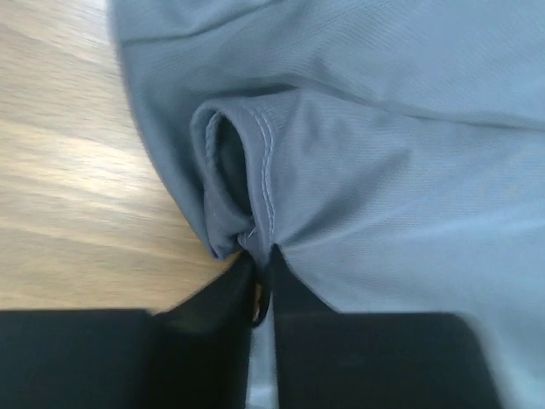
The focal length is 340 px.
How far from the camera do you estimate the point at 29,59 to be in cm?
11.4

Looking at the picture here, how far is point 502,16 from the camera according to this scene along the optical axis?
0.434 ft

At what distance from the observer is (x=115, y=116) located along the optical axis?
125mm

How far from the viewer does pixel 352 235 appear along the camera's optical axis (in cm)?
15.7

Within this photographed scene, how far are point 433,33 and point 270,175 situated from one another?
0.08m

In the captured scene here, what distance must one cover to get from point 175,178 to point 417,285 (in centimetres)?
13.1

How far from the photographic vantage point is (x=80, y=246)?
141 mm

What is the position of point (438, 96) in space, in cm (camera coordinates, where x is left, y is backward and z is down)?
(-6.9, -14.0, -4.4)

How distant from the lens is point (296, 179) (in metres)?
0.14

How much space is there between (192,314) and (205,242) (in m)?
0.07

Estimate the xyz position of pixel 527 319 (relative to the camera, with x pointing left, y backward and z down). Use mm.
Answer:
(-148, -194, 66)

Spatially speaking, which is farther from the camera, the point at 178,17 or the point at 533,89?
the point at 533,89

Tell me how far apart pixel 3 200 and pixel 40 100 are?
0.04m

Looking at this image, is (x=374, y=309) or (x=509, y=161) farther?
(x=374, y=309)

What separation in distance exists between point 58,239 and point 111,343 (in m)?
0.13

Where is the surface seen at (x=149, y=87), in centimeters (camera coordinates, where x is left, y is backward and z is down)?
(4.4, -12.2, -4.2)

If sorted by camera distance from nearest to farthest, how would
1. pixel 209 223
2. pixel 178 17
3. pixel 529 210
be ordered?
pixel 178 17 < pixel 209 223 < pixel 529 210

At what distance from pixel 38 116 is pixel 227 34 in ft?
0.24

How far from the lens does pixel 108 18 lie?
0.11 meters

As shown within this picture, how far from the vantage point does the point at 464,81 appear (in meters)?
0.14

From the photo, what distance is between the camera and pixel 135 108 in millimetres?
123

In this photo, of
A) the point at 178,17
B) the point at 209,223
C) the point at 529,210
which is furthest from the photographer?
the point at 529,210
